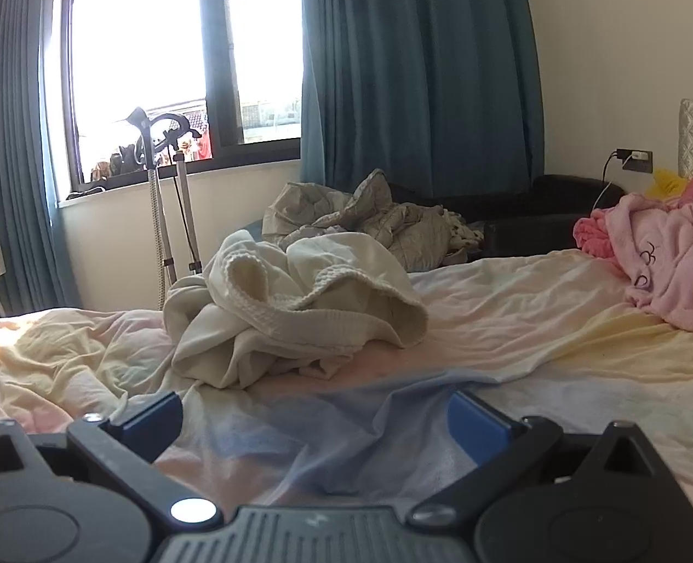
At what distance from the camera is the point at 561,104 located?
65.40 inches

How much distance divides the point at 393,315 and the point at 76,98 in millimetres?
2058

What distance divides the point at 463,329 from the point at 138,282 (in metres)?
1.606

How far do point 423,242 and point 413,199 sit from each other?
1.533ft

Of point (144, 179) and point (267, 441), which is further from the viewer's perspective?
point (144, 179)

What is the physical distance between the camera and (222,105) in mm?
1739

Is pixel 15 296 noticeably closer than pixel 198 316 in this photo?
No

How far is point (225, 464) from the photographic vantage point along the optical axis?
316 millimetres

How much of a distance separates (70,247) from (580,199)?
2.320m

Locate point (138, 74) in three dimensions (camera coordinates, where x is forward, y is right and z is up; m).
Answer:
(1.661, -1.014, 1.050)

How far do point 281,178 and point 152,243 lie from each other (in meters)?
0.658

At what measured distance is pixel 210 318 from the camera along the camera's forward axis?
493 mm

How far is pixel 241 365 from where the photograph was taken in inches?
17.61

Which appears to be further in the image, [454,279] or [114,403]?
[454,279]

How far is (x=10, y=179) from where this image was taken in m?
1.388

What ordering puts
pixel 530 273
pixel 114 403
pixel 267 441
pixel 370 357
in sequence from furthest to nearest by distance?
pixel 530 273 → pixel 370 357 → pixel 114 403 → pixel 267 441

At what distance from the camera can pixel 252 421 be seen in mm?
382

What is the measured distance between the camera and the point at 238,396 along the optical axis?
43.2 centimetres

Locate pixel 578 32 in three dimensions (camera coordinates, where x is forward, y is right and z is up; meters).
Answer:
(1.372, 1.067, 1.124)

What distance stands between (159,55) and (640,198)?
6.697 ft

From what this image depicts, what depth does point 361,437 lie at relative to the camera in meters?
0.348

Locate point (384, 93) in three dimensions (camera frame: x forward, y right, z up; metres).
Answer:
(1.666, 0.179, 0.828)

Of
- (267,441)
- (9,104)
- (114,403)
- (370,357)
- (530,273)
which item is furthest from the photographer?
(9,104)
